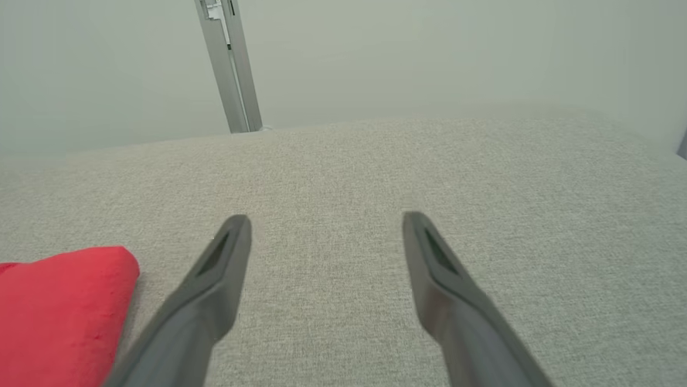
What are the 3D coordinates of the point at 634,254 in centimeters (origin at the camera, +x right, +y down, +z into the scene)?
(18.9, 4.0, 26.0)

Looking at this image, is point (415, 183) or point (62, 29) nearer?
point (415, 183)

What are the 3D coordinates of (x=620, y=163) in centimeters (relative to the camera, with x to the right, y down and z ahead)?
(24.7, -2.7, 35.7)

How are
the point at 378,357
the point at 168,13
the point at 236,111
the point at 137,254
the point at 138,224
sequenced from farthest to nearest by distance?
the point at 236,111, the point at 168,13, the point at 138,224, the point at 137,254, the point at 378,357

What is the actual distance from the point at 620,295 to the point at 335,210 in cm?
19.1

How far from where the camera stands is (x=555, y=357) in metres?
0.204

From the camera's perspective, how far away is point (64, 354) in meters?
0.190

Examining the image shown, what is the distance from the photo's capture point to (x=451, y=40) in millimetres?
746

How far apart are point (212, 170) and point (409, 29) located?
518 millimetres

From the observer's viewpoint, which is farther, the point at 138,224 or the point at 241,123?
the point at 241,123

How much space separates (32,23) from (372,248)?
32.39 inches

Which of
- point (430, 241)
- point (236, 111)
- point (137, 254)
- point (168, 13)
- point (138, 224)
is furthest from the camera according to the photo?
point (236, 111)

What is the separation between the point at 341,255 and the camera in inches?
10.55

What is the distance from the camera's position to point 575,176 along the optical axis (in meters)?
0.341

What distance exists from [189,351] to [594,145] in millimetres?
428

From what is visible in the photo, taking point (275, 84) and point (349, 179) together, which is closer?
point (349, 179)

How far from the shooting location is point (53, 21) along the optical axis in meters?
0.673

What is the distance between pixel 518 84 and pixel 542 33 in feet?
0.327

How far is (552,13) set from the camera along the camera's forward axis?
72.7cm

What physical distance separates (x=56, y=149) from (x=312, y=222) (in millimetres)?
825

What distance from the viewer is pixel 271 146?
0.430 metres

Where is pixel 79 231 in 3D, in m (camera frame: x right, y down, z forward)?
(-0.227, 0.033, 0.309)

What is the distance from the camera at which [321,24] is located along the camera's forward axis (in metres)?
0.719
